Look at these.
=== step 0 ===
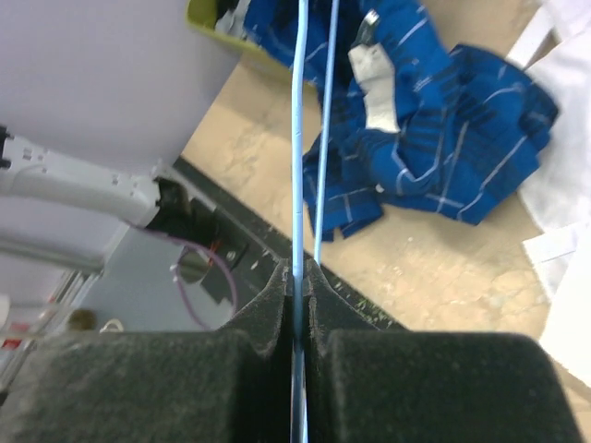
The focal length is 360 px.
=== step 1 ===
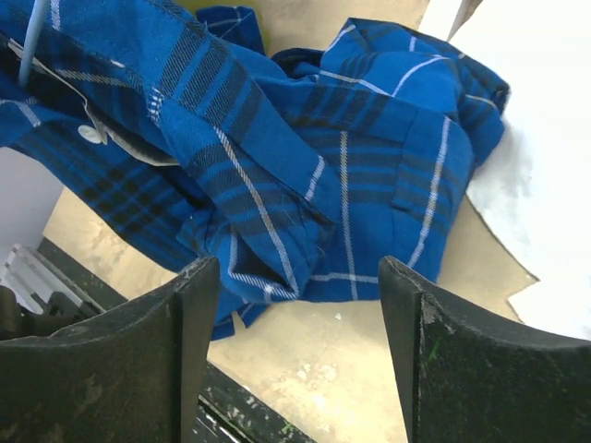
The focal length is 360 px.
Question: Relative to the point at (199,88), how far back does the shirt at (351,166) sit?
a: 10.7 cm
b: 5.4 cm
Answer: b

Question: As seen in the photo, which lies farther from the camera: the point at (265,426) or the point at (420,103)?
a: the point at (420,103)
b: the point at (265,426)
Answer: b

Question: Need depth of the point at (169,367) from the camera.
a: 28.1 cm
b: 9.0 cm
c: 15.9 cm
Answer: b

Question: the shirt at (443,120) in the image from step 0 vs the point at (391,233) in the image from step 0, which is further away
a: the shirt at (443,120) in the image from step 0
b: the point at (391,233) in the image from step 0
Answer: b

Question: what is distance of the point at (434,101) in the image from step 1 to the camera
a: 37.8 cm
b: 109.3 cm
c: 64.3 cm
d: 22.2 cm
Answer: d

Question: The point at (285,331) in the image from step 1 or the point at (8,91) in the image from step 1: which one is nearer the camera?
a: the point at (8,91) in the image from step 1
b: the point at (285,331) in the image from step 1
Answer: a

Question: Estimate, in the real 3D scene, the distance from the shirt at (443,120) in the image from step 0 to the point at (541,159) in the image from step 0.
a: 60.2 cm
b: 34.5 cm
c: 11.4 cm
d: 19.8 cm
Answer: d

